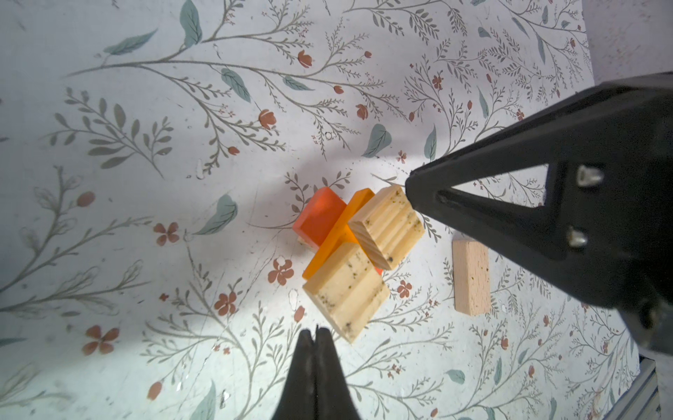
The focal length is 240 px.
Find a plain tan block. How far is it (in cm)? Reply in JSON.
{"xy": [470, 273], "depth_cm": 20.5}
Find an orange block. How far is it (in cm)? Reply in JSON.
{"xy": [323, 210], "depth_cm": 13.5}
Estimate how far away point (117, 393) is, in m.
0.12
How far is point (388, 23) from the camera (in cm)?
20.7
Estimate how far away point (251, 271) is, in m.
0.15
